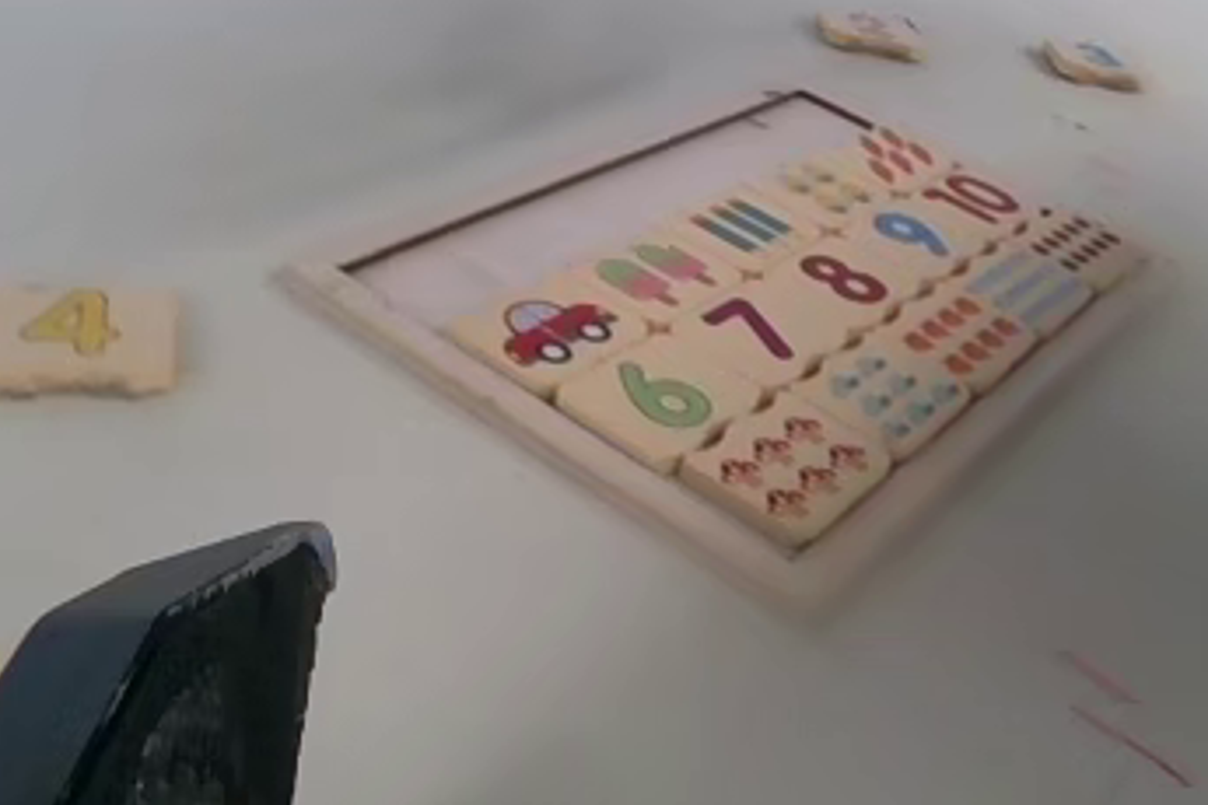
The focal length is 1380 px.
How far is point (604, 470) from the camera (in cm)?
24.3
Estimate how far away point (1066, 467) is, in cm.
28.0
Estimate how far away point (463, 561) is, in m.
0.220
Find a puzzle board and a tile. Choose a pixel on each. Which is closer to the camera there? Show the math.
Puzzle board: pixel (765, 316), depth ≈ 29.3 cm
Tile: pixel (789, 470), depth ≈ 25.0 cm
Compare the depths: 25.0 < 29.3
Closer to the camera: tile
